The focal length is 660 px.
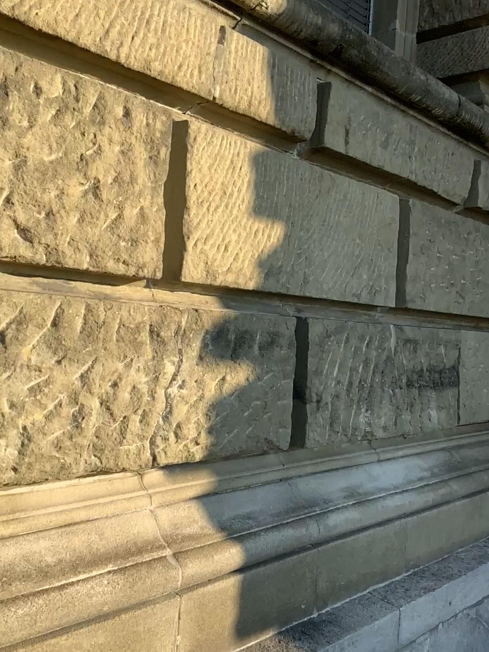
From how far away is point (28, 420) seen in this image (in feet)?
4.85

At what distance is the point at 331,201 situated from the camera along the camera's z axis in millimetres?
2265

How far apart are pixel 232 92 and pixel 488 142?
5.47ft

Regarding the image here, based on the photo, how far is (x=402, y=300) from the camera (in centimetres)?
266

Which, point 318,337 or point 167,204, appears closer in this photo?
point 167,204

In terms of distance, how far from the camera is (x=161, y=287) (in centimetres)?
181

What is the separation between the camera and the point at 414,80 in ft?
8.41

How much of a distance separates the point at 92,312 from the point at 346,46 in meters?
1.33

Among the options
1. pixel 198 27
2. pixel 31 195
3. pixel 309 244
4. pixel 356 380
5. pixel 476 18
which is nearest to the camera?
pixel 31 195

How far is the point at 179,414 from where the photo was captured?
1.79 m

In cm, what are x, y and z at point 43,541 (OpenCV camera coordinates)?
(-47, 50, 153)

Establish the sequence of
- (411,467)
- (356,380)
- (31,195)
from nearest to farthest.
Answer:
(31,195) → (356,380) → (411,467)

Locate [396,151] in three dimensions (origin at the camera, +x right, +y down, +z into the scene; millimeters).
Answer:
(579, -665, 2506)

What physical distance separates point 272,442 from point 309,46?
4.24ft

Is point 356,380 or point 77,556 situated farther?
point 356,380

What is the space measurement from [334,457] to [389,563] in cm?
47

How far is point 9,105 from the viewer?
1.40 metres

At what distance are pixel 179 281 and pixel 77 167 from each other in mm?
451

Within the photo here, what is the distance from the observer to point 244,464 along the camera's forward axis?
6.88ft

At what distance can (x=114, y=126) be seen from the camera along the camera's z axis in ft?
5.23

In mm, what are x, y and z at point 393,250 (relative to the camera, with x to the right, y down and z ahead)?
(583, -295, 2571)

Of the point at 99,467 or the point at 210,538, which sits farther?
the point at 210,538

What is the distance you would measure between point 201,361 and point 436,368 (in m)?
1.37
